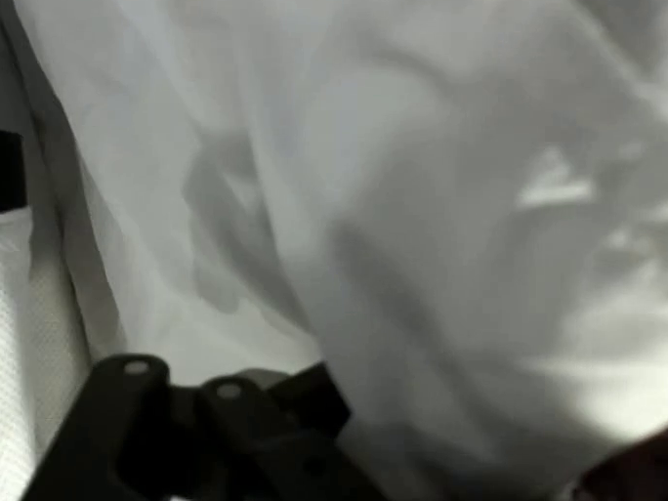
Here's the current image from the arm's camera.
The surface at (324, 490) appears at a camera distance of 93 mm.
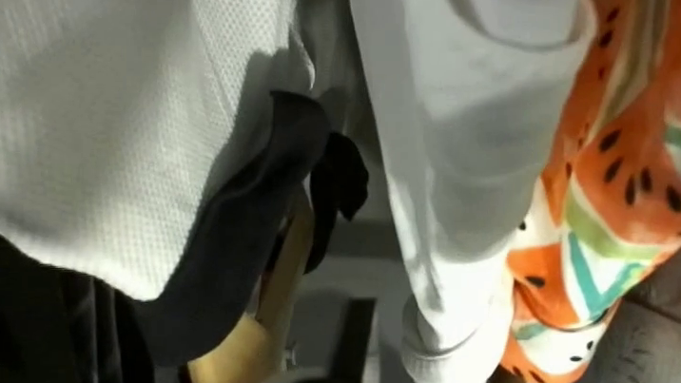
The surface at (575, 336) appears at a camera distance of 222 mm.
